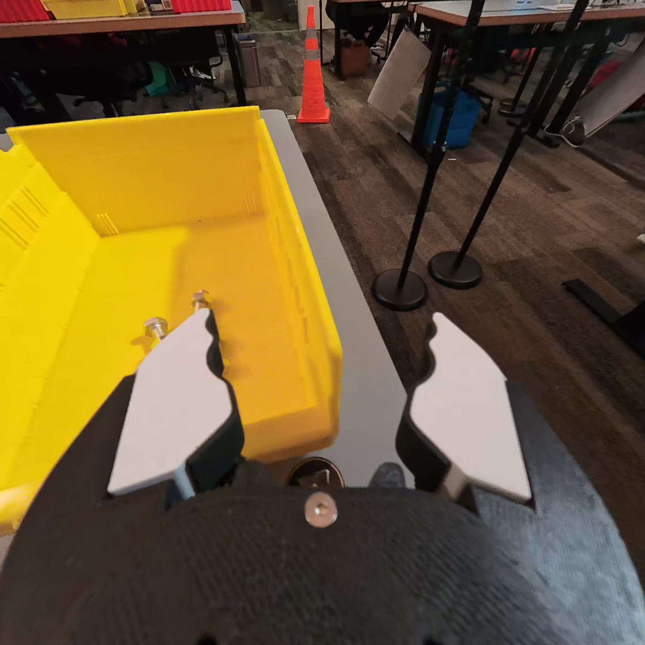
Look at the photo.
depth to the spot at pixel (6, 239):
198 mm
depth reading for the spot at pixel (559, 38):
681 mm
the spot at pixel (4, 161) depth (from camera):
211 mm
the spot at pixel (17, 76) camera distance:
1335 mm
relative depth the spot at pixel (613, 68) wrt the spot at pixel (83, 210):
1806 mm
the spot at pixel (431, 49) z distance from camera:
1837 mm
